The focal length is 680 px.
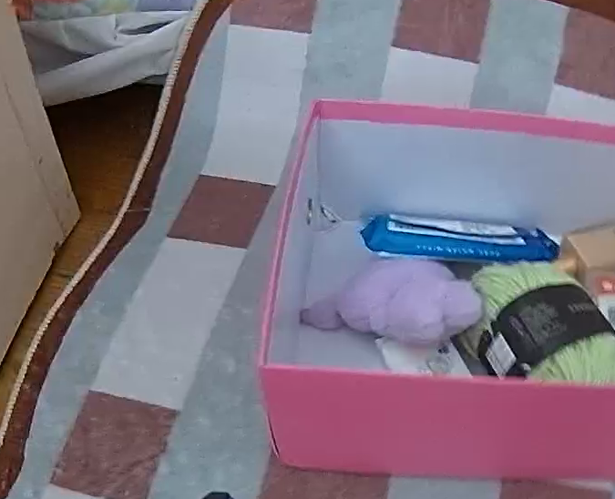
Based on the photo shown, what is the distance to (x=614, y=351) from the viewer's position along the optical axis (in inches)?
13.56

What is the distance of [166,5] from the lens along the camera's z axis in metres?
0.52

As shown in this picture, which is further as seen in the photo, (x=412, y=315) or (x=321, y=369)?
(x=412, y=315)

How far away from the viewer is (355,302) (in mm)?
413

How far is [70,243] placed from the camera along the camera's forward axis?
52.3 centimetres

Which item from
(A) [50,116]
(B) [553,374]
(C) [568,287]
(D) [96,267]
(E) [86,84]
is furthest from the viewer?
(A) [50,116]

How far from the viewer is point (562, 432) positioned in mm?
319

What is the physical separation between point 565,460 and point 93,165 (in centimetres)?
45.0

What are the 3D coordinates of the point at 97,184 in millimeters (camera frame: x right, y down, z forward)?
(-180, -59, 565)

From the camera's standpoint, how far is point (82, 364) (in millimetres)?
440

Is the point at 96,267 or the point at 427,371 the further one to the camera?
the point at 96,267

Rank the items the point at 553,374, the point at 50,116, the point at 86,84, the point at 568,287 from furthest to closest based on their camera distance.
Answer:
the point at 50,116
the point at 86,84
the point at 568,287
the point at 553,374

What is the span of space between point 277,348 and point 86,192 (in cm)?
29.5

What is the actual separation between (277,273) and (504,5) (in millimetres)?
318

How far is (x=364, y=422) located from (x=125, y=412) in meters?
0.17

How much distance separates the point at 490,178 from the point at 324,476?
23.2cm

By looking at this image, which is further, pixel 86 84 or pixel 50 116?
pixel 50 116

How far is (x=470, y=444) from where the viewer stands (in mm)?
337

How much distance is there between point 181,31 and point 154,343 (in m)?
0.26

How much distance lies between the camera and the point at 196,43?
54.1 cm

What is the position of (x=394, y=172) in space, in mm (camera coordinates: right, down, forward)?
(60, -54, 471)

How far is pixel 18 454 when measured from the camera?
396 millimetres

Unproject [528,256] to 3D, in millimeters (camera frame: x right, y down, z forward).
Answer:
(139, 3, 417)
